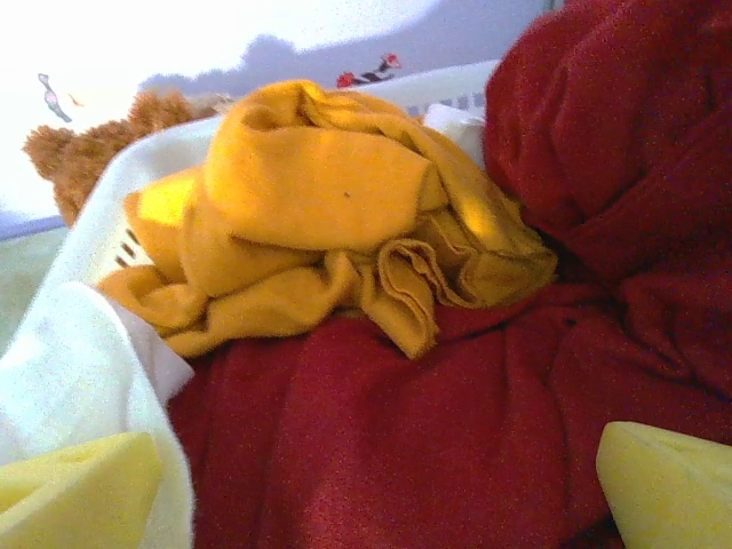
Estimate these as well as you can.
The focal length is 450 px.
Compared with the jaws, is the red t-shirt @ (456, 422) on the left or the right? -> Right
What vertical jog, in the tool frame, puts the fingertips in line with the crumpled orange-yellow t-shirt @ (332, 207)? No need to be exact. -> Up: 32 mm
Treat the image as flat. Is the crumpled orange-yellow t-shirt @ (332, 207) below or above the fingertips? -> Above
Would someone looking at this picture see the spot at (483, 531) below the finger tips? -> Yes
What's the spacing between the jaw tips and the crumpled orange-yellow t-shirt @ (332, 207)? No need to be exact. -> 78 mm
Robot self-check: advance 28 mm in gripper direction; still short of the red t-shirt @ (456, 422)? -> No
